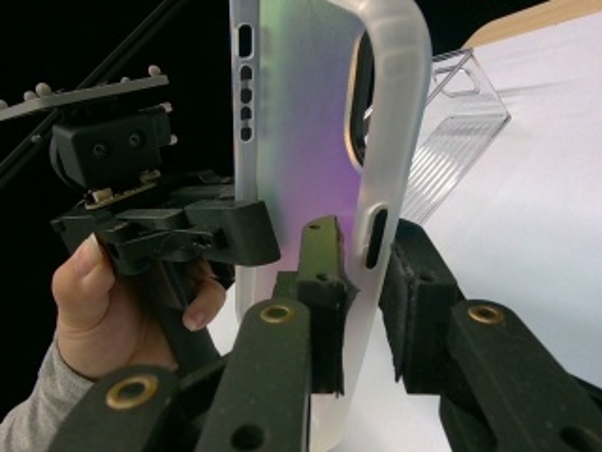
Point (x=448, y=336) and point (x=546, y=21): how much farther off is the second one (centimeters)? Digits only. 36.8
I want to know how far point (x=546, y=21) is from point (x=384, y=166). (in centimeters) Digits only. 49.3
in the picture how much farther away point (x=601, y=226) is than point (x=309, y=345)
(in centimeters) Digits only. 15.4
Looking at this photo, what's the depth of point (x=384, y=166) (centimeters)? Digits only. 8.0
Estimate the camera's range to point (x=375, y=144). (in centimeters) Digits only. 7.8
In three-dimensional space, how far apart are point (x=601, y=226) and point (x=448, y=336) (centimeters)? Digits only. 20.6
